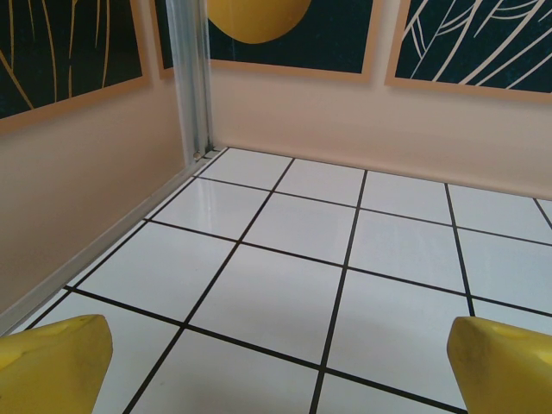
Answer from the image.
Is pixel (392,266) less than 52 centimetres from the camera?

Yes

If I'm looking through this camera, how far away is pixel (364,135)? Give it in cm.

48.1 centimetres

Where along the depth axis is pixel (447,212), counting from the camera? Give it in cm.

37.5 centimetres

how far away is pixel (510,28) from the camera in this shot
Give it in cm.

37.1 centimetres

Tell me the distance from the camera to pixel (379,97). Give it in cm.

44.8 centimetres

What's the camera's distance to pixel (448,234)? Give it in cm.

34.1 centimetres

Estimate how far from the lens pixel (410,288) is. Give it in cm.

27.8 centimetres

